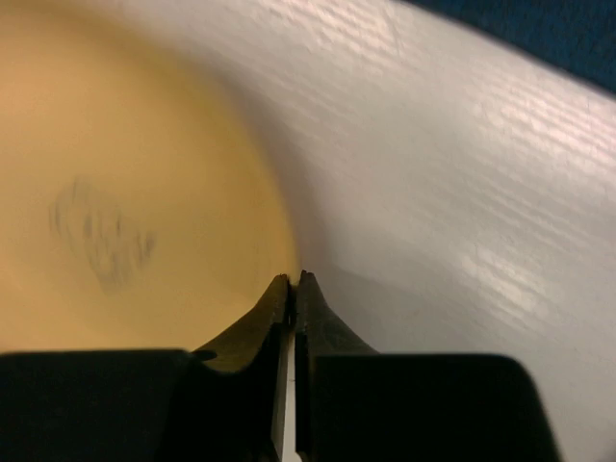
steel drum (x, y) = Steel drum not found
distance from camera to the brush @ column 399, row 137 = No brush visible
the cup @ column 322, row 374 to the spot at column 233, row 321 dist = No cup in this image
